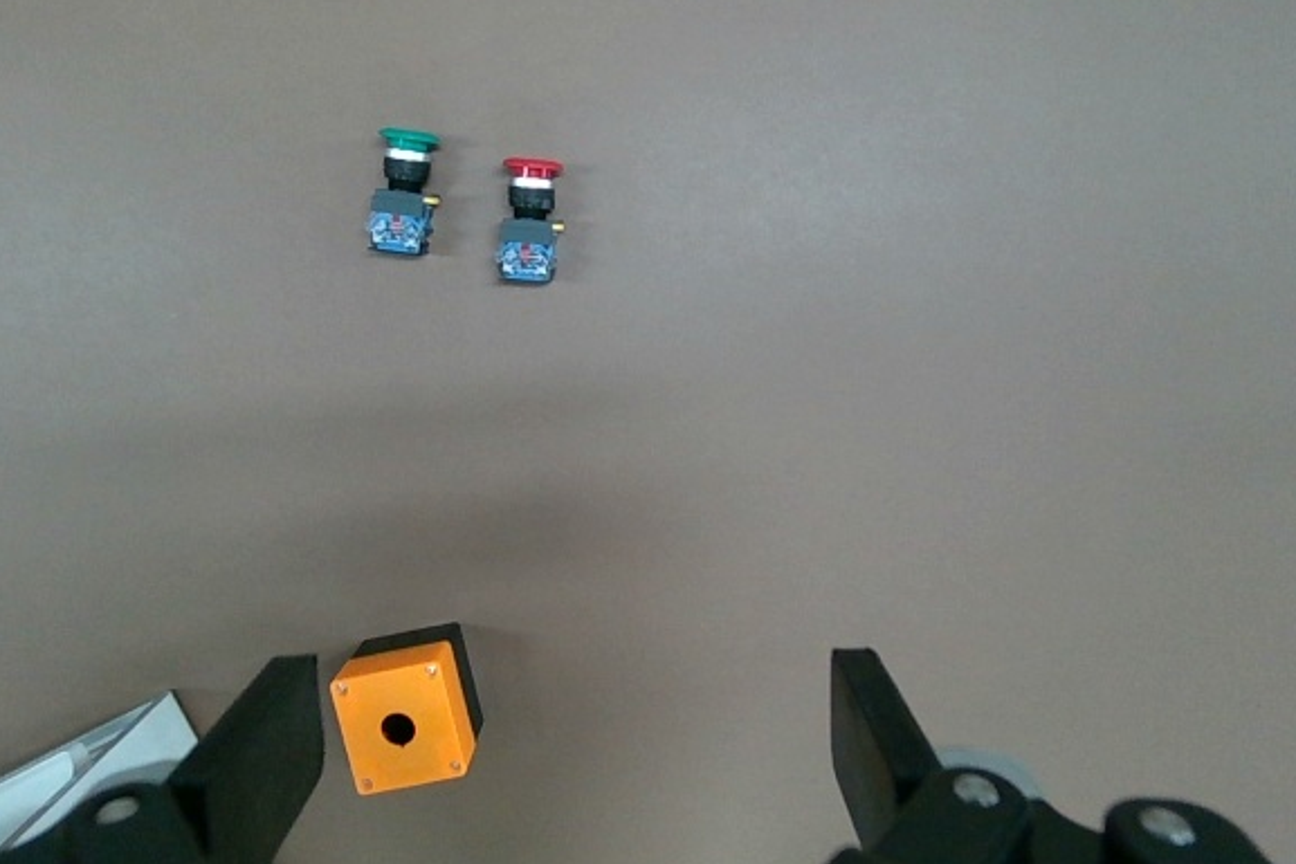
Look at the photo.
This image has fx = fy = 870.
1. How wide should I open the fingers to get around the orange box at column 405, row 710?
About 8.8cm, judging by the image.
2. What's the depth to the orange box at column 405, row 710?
I'd say 54.8cm.
